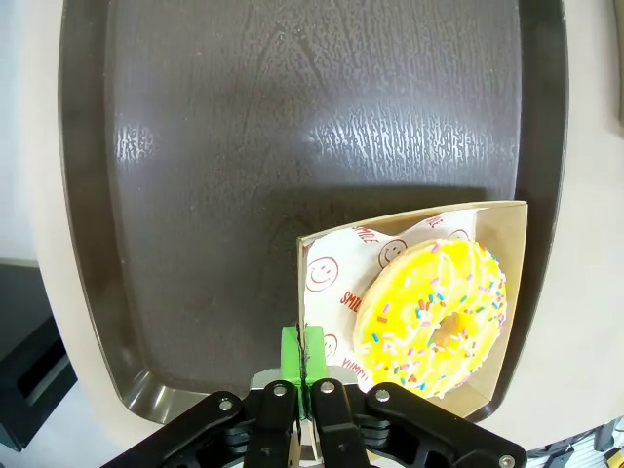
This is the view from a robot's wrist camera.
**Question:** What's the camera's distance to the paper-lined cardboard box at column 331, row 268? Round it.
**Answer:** ~16 centimeters.

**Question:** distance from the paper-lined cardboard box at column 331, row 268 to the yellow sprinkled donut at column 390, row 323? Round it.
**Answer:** ~4 centimeters.

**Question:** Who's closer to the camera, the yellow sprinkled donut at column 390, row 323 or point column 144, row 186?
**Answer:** The yellow sprinkled donut at column 390, row 323.

